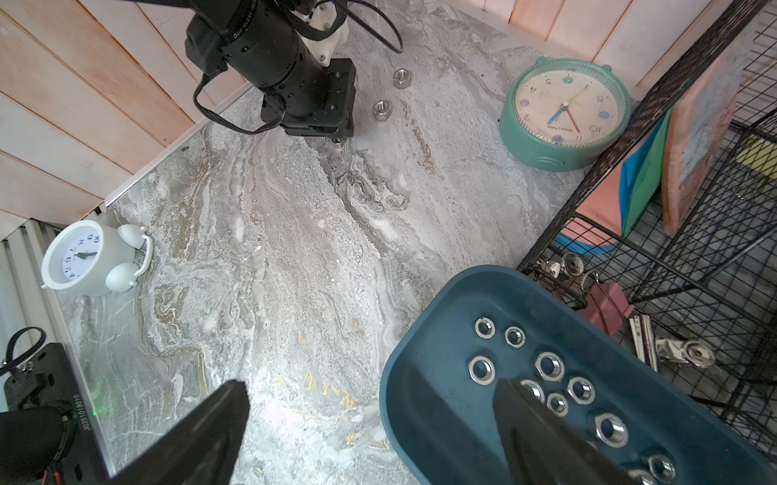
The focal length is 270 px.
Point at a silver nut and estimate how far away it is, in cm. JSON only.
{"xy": [403, 76], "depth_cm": 40.5}
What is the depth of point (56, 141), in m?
0.374
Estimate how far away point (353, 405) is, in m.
0.273
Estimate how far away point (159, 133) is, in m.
0.445
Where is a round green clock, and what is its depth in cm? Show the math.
Position in the image: (567, 103)
Edge pixels: (555, 171), (576, 59)
Apparent span = √((576 - 555)² + (171 - 59)²) = 114 px
Actual span ≈ 12.8 cm
Distance = focal length × actual span / apparent span = 270 × 12.8 / 114 = 30.3 cm
